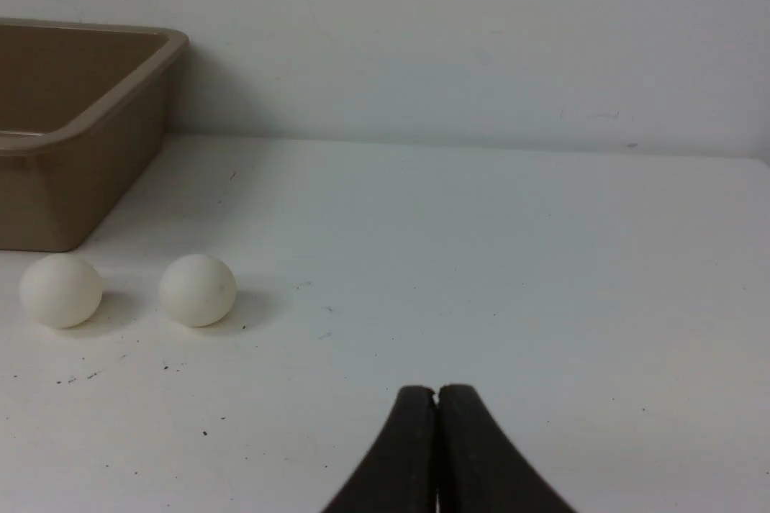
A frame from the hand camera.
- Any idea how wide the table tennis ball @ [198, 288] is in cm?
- 4.0 cm.
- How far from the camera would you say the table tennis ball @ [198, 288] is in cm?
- 34.6 cm.
